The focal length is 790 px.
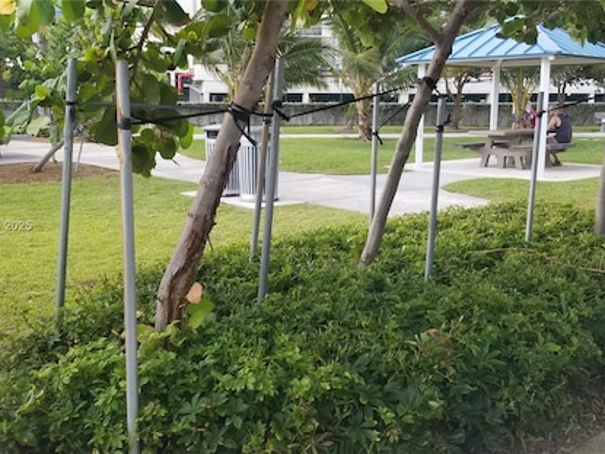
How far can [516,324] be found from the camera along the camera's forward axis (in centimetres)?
363

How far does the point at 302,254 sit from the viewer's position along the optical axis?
516 centimetres

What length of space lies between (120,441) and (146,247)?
4.68m

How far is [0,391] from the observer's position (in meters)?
3.05

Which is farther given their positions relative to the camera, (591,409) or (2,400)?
(591,409)

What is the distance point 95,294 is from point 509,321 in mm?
2119

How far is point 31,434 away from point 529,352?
205cm

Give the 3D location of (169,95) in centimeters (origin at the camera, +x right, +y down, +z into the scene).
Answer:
(-60, -60, 361)

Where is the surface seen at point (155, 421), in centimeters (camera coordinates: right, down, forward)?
(-52, 69, 280)

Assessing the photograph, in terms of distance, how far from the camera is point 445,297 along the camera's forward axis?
3.96m

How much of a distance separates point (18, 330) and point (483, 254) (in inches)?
114

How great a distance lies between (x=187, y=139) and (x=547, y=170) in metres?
12.1

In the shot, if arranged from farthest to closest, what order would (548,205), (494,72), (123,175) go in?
(494,72), (548,205), (123,175)

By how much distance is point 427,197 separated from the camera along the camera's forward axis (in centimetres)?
1107

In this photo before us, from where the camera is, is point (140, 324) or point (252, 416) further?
point (140, 324)

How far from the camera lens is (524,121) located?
19.6 metres

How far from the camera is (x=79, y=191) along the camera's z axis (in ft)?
37.4

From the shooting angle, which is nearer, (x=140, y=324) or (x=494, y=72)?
(x=140, y=324)

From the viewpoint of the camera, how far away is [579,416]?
3.60m

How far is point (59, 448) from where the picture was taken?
9.49 feet

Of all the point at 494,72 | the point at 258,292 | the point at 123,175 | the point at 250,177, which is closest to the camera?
the point at 123,175

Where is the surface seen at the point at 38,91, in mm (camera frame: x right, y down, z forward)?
(-1098, -564, 3301)

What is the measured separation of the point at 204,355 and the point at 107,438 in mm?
534
